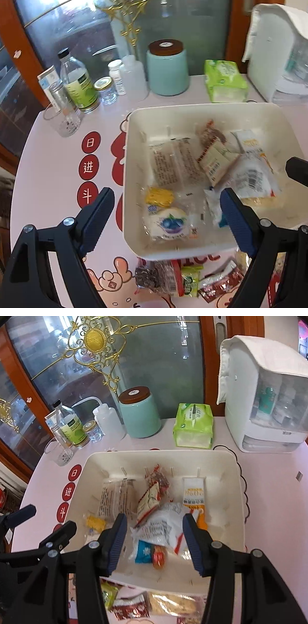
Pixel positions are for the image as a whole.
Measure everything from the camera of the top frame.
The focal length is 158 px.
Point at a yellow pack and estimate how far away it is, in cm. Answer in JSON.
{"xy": [160, 196], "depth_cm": 24.1}
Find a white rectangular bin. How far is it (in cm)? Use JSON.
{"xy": [138, 118], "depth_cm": 28.7}
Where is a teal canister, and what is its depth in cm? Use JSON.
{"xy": [167, 69], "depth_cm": 34.0}
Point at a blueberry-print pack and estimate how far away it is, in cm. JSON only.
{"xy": [169, 221], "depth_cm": 21.8}
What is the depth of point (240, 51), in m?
0.40
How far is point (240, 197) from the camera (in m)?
0.23
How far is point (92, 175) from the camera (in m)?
0.31
